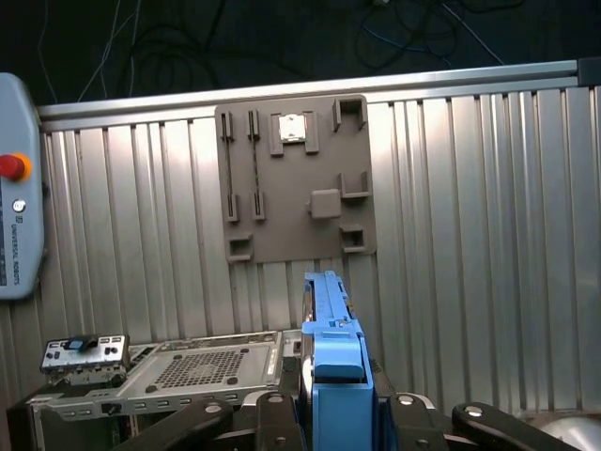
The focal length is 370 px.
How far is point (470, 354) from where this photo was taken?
1.717 feet

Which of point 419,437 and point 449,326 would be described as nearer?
point 419,437

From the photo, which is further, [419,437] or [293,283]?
[293,283]

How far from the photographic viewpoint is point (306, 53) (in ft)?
4.332

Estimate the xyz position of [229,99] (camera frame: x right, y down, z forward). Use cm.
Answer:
(-9.7, -17.9, 50.7)

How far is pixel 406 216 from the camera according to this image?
516 millimetres

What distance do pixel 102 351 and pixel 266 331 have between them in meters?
0.206

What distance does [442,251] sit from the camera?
20.37 inches

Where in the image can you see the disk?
[328,315]

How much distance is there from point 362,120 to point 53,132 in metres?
0.425

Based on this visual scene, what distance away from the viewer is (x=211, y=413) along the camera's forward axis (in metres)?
0.102

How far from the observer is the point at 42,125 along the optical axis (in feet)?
1.680

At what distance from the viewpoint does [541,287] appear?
0.519 meters

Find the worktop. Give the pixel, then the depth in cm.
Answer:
(470, 236), 51.6 cm

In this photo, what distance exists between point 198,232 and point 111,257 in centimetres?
12.9

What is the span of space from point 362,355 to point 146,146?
48.3cm

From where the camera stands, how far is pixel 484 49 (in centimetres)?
132.2

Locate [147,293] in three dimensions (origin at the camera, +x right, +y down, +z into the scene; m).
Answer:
(-0.215, 0.089, 0.522)

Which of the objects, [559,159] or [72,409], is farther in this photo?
[559,159]
